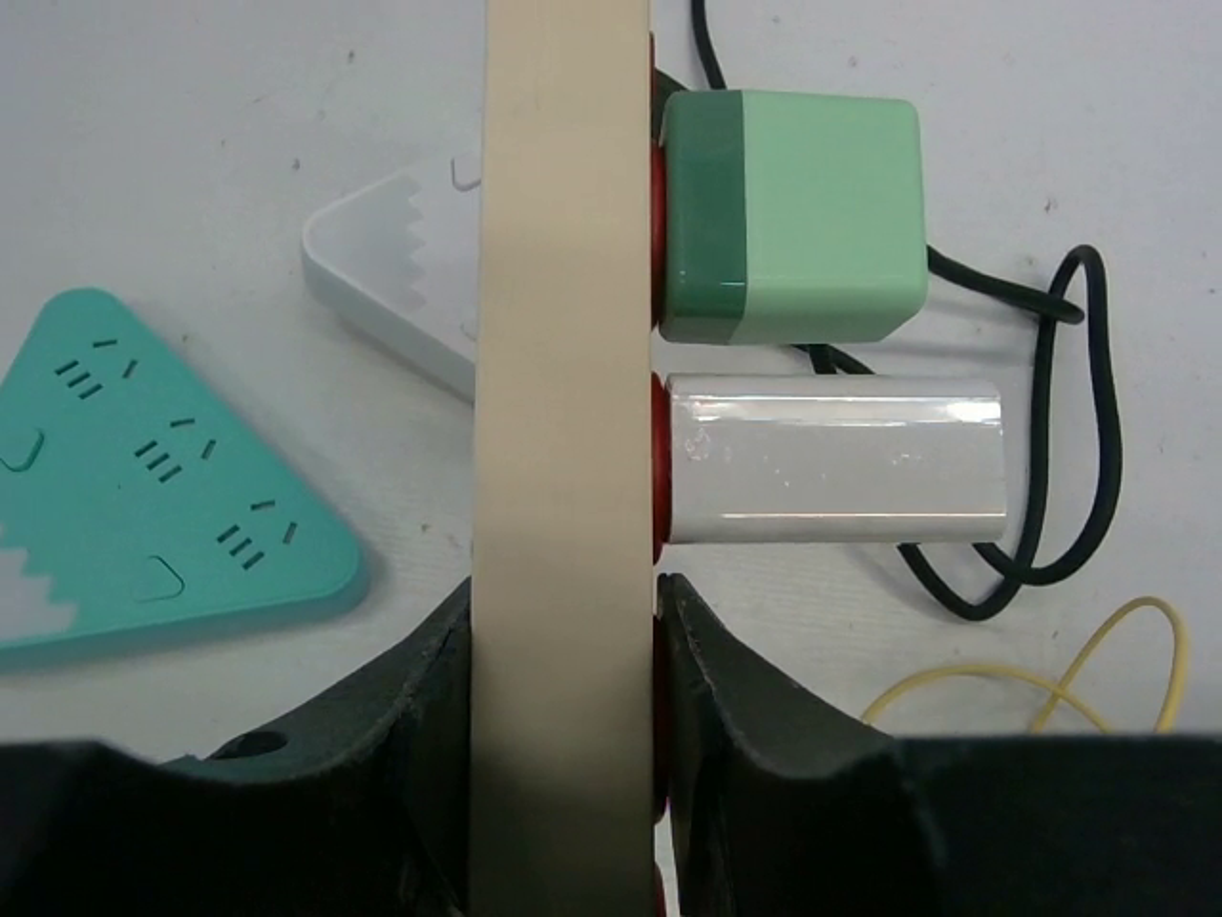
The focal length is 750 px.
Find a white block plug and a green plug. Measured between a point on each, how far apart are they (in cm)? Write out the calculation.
White block plug: pixel (835, 461), depth: about 12.3 cm
Green plug: pixel (793, 214), depth: about 13.1 cm
Difference across the image: about 4.4 cm
Depth difference = 13.1 - 12.3 = 0.8 cm
Distance = sqrt(difference across the image^2 + depth difference^2) = sqrt(4.4^2 + 0.8^2) = 4.5 cm
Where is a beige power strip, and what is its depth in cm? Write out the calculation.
Position in the image: (568, 287)
Edge pixels: (474, 457), (650, 459)
Apparent span = sqrt((650 - 474)^2 + (459 - 457)^2) = 176 px
Physical span: about 2.8 cm
Depth = focal length * physical span / apparent span = 750 * 2.8 / 176 = 11.9 cm
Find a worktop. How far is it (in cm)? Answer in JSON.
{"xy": [231, 115], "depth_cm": 32.4}
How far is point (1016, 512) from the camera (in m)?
0.315
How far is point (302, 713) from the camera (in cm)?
8.4
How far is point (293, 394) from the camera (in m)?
0.294
